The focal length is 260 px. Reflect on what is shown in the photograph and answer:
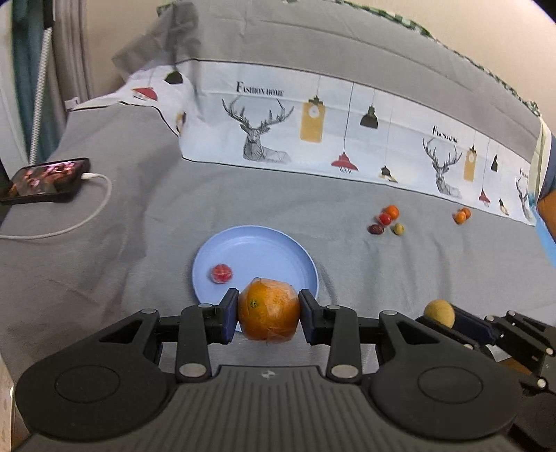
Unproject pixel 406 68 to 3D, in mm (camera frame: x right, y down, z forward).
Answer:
(394, -480, 568)

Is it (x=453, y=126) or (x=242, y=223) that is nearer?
(x=242, y=223)

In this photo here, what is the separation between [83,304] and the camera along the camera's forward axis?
9.17 inches

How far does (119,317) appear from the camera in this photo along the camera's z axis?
0.31 m

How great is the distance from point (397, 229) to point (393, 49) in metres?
0.52

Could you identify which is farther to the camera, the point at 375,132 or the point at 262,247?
the point at 375,132

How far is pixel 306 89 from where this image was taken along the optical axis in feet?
2.01

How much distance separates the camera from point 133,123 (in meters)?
0.40

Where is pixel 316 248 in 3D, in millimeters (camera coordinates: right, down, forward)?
(84, 28, 479)

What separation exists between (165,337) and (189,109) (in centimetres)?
63.5

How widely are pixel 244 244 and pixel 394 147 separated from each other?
55.1 cm

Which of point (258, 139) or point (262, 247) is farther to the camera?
point (258, 139)

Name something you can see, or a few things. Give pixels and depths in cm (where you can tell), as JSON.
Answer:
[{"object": "wrapped orange", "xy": [267, 309], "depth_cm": 12.2}, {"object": "printed lamp", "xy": [313, 132], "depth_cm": 66.5}, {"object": "blue plate", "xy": [257, 249], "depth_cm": 44.8}, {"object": "small red fruit", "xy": [222, 274], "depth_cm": 38.3}, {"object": "phone", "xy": [45, 178]}, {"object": "white charging cable", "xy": [105, 200]}]

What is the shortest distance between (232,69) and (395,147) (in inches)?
20.21

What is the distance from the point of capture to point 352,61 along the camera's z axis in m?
0.57

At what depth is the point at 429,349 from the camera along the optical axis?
63 mm

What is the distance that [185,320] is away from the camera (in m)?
0.09

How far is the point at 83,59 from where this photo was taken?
23.38 inches
